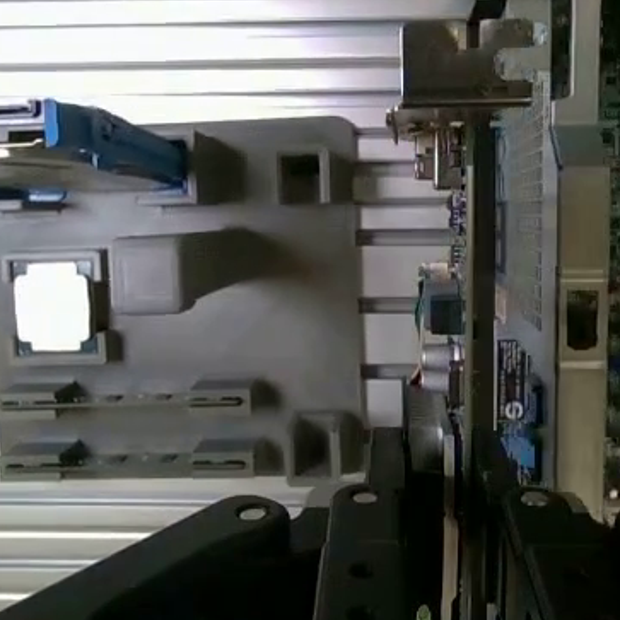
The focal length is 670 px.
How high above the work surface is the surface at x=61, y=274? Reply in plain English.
Its height is 0.022 meters.

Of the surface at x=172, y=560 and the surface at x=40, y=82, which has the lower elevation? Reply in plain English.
The surface at x=40, y=82 is lower.

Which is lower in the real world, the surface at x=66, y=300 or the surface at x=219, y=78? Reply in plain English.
The surface at x=219, y=78 is lower.

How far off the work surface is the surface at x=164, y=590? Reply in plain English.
It's 0.310 meters up.

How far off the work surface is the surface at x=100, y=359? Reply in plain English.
It's 0.019 meters up.

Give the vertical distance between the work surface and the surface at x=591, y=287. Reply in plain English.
Its height is 0.171 meters.

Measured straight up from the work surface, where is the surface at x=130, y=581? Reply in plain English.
It's 0.312 meters up.

